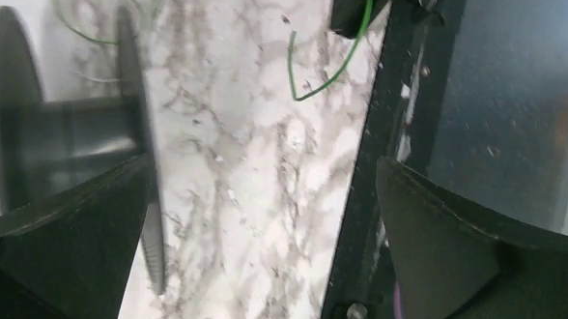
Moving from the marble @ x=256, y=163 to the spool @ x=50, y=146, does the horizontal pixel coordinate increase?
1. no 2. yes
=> 1
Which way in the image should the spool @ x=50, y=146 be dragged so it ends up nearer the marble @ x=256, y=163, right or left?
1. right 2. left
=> 1
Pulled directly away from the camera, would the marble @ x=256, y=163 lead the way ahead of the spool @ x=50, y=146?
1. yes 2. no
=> 1
